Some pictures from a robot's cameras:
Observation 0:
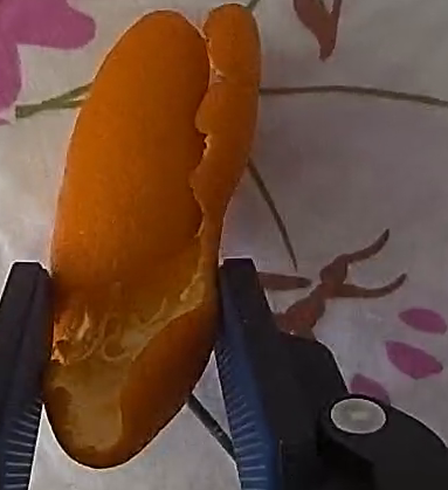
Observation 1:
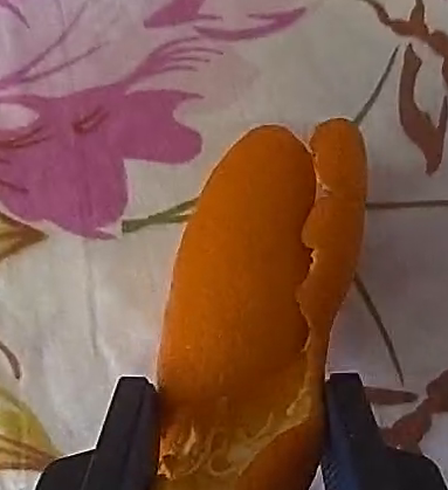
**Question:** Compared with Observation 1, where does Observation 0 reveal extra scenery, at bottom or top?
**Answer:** Bottom.

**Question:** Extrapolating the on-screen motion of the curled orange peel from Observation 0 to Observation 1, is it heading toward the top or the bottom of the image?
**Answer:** The bottom.

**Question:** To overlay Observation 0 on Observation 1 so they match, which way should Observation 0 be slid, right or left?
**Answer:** Right.

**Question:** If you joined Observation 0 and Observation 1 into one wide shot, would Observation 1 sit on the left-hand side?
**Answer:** Yes.

